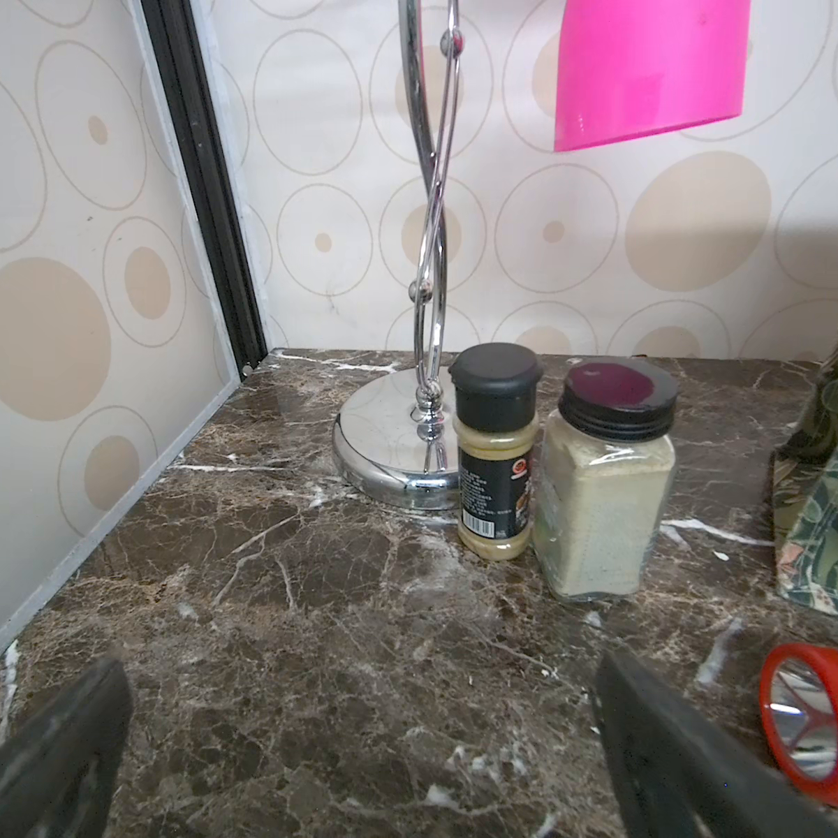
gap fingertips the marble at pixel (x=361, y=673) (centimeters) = 13
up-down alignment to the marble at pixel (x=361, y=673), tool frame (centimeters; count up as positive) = -11
